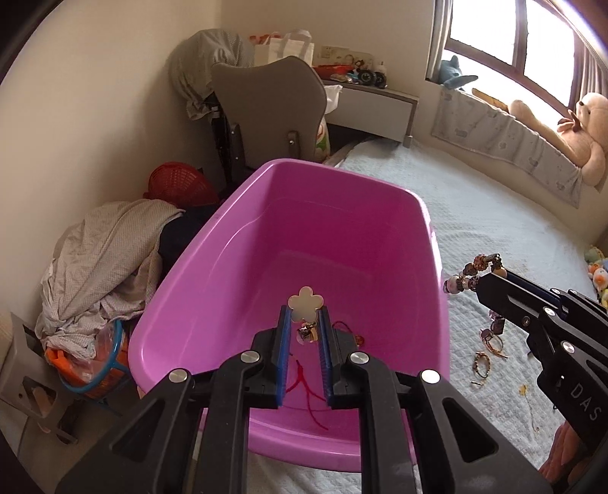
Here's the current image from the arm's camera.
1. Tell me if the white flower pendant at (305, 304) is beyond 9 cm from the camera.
yes
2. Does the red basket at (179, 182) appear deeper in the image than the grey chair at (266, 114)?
yes
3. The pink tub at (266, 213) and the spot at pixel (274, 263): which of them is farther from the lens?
The spot at pixel (274, 263) sits farther back.
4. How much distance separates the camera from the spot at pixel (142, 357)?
Around 13 cm.
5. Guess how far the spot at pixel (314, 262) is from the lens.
The camera is 45 cm from the spot at pixel (314, 262).
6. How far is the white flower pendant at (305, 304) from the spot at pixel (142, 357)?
It comes to 13 cm.
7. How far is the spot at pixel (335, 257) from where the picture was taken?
Roughly 45 cm from the viewpoint.
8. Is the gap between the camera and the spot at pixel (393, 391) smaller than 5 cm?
no
